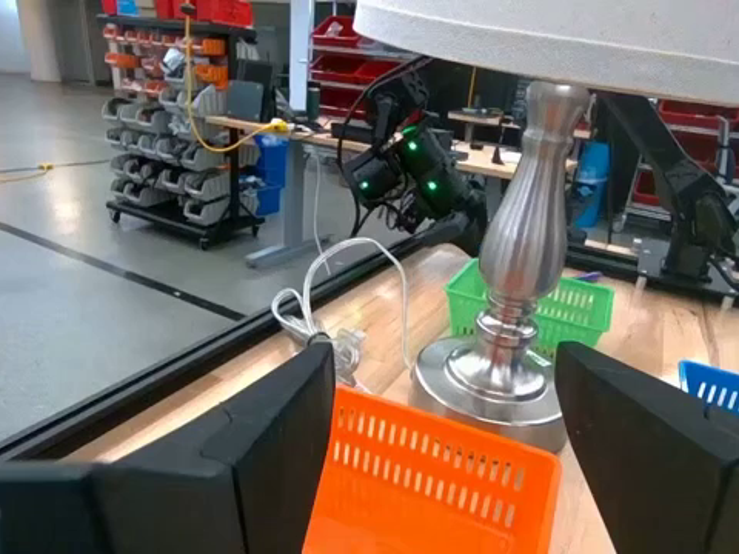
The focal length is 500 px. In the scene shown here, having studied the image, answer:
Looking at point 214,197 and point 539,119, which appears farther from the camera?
point 214,197

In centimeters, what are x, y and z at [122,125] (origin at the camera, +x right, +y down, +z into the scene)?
(-136.7, -84.3, 286.3)

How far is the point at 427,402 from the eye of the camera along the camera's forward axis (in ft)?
1.178

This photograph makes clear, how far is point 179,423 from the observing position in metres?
0.356

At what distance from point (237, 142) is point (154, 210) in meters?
0.750

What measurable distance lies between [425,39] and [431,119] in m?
0.451

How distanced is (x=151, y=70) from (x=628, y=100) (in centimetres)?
266.6

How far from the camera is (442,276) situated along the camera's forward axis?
2.133ft

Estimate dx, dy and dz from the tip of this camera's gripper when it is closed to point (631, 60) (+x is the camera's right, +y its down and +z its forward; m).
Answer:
(0.084, -0.104, 0.077)

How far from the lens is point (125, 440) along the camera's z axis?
34.0cm

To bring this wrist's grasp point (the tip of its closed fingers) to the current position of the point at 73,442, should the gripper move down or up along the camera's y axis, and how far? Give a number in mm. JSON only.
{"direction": "down", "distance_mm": 86}

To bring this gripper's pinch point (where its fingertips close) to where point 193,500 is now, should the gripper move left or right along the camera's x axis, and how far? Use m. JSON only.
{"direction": "left", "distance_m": 0.035}

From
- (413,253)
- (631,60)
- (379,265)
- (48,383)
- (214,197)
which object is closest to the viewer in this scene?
(631,60)

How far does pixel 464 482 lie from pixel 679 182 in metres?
0.534

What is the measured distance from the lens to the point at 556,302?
1.728 feet

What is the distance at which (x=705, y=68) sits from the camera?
18.2 cm

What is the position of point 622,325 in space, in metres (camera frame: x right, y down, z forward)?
(0.293, 0.056, 0.554)

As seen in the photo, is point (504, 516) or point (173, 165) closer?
point (504, 516)

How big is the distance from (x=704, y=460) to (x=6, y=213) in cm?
359.1

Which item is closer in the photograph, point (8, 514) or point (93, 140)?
point (8, 514)

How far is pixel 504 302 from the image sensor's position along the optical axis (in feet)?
1.141

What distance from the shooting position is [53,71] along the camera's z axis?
16.845ft

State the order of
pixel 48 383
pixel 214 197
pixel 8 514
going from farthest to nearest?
1. pixel 214 197
2. pixel 48 383
3. pixel 8 514

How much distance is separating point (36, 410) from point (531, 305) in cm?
158.5

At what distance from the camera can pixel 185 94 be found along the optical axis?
2.478m

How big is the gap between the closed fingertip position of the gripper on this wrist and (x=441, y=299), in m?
0.478

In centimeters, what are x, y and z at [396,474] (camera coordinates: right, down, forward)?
(1.7, 12.1, 30.3)
